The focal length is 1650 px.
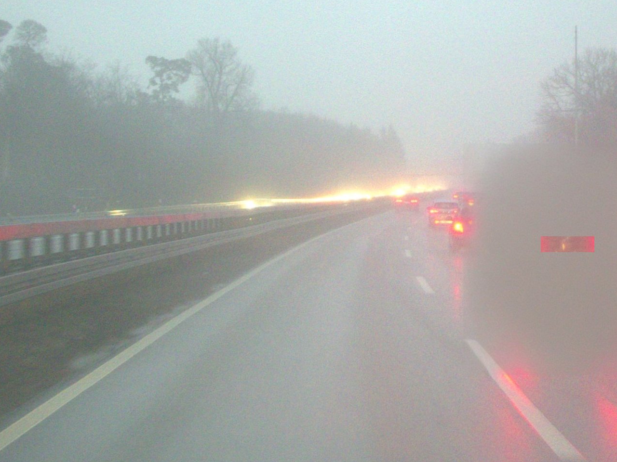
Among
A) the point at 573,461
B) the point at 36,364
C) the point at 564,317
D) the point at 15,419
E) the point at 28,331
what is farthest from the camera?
the point at 564,317

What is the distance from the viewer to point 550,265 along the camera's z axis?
21.5 metres

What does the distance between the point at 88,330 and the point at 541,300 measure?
6.33 meters

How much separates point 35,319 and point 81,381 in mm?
5646

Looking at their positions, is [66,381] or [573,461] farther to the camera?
[66,381]

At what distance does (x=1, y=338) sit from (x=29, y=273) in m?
2.48

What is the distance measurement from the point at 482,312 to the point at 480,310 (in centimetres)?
15

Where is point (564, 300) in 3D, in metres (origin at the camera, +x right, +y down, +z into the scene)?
(3.34, 0.90, 21.45)

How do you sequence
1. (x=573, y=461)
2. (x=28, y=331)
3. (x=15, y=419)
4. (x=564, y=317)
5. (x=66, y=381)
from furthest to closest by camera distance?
(x=564, y=317)
(x=28, y=331)
(x=66, y=381)
(x=15, y=419)
(x=573, y=461)

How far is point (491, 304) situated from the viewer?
21.6 meters

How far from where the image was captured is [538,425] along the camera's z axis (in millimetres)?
11528

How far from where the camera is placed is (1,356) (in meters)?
15.3

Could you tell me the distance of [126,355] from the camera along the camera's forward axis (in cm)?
1584

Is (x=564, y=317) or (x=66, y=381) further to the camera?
(x=564, y=317)

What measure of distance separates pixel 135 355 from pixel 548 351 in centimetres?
702

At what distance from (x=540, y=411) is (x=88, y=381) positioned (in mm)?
3763

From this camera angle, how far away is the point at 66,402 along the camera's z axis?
12.6 m

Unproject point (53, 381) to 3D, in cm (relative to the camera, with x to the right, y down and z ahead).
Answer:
(-213, 125, 1384)

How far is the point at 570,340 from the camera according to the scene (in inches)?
845

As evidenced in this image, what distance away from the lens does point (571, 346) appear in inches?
845

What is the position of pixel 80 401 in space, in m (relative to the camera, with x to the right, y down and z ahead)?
(-1.75, 1.30, 12.72)

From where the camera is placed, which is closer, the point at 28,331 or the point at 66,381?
the point at 66,381

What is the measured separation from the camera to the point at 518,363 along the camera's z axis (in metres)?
21.6
